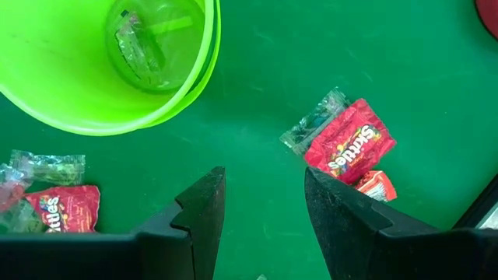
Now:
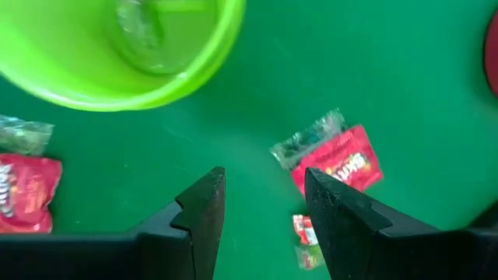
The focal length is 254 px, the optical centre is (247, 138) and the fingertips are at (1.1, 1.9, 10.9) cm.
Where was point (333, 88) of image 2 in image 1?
[328, 68]
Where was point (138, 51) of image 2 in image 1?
[143, 75]
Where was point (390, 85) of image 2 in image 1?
[383, 53]
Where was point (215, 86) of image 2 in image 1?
[216, 87]
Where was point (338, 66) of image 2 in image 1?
[328, 46]
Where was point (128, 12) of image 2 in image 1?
[125, 42]
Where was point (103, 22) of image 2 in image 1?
[108, 56]
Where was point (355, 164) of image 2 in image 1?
[365, 136]
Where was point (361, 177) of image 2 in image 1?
[374, 148]
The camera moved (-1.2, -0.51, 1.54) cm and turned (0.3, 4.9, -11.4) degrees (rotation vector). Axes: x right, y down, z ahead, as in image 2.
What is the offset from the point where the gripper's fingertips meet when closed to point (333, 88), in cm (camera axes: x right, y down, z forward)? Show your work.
Match in image 1: (328, 68)
Lens distortion: small
With the camera's turn undone = (328, 68) rotated by (-0.3, -4.9, 11.4) degrees = (316, 86)
Shift in x = 316 - 333 = -17 px
Pixels from centre = 316 - 247 = 69 px
Depth = (focal length * move right - pixels from centre * move ahead) / shift = (254 * (-1.2) - 69 * 1.54) / (-17) = (-304.8 - 106.26) / (-17) = -411.06 / (-17) = 24.2 cm
Right of the camera = (x - centre x) * depth / focal length = (333 - 247) * 24.2 / 254 = 8.2 cm
Down from the camera = (y - centre y) * depth / focal length = (88 - 138) * 24.2 / 254 = -4.8 cm
Offset = (right, down, depth) - fingertips = (8.2, -4.8, 24.2) - (1.1, 1.9, 10.9) = (7.1, -6.7, 13.3) cm
Is that point where the fingertips would close? no
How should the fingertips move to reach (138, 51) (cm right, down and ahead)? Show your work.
Match in image 1: (143, 75)
Lens distortion: small
With the camera's turn undone = (143, 75) rotated by (-0.3, -4.9, 11.4) degrees = (132, 52)
Shift in x = 132 - 138 = -6 px, too small to triangulate
Depth ≈ 22.4 cm
Right of the camera ≈ -9.7 cm
Down from the camera ≈ -7.8 cm
Offset = (right, down, depth) - fingertips = (-9.7, -7.8, 22.4) - (1.1, 1.9, 10.9) = (-10.8, -9.7, 11.5) cm
Is that point where the fingertips would close? no
